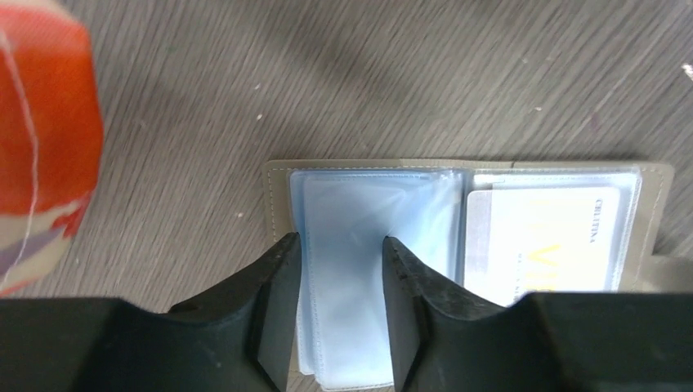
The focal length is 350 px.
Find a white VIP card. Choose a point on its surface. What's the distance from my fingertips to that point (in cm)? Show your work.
Where the fingertips would meet: at (340, 240), depth ≈ 14.9 cm
White VIP card: at (540, 230), depth ≈ 14.2 cm
Ahead = object depth - fingertip depth = 14.2 - 14.9 = -0.7 cm
Right of the fingertips ≈ 8.1 cm
Down from the fingertips ≈ -0.5 cm
Straight-line distance = √(ahead² + right² + down²) = √((-0.7)² + 8.1² + (-0.5)²) = 8.1 cm
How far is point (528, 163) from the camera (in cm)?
14.1
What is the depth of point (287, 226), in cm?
15.9
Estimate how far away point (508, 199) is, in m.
0.138
